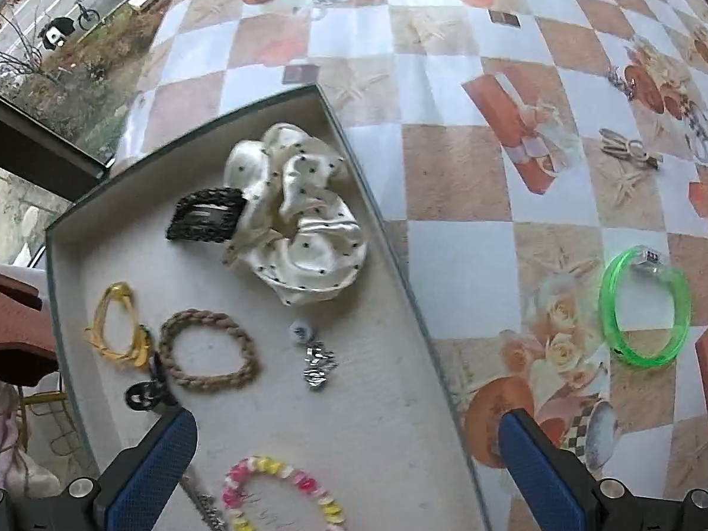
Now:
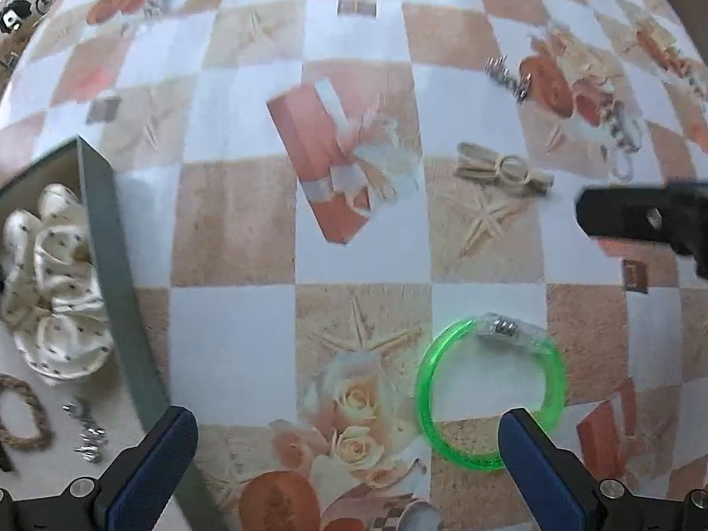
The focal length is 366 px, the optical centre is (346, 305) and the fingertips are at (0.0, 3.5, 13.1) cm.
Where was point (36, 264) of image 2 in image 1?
[285, 183]
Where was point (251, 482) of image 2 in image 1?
[480, 390]
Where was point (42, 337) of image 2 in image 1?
[286, 254]
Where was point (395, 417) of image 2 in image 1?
[587, 326]
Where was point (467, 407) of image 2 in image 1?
[629, 321]
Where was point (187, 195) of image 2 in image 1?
[411, 149]
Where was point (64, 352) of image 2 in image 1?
[317, 267]
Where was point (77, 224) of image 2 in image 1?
[327, 156]
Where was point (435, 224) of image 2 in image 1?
[595, 186]
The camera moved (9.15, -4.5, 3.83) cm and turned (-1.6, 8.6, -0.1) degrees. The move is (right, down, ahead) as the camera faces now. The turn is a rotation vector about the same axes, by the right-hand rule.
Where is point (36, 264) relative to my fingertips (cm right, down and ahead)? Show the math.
In image 1: (285, 183)
Lens distortion: too large to triangulate
Depth: about 12.5 cm
Right of the camera: about -14.6 cm
Down from the camera: about -2.0 cm
From the fingertips = (right, down, depth) - fingertips = (-14.6, -2.0, 12.5) - (0.0, 3.5, 13.1) = (-14.6, -5.5, -0.6) cm
Between the fingers? no
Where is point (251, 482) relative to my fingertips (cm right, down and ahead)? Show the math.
In image 1: (480, 390)
Lens distortion: too large to triangulate
Depth: about 16.1 cm
Right of the camera: about -4.7 cm
Down from the camera: about 8.7 cm
From the fingertips = (right, down, depth) - fingertips = (-4.7, 8.7, 16.1) - (0.0, 3.5, 13.1) = (-4.7, 5.2, 3.0) cm
Between the fingers? no
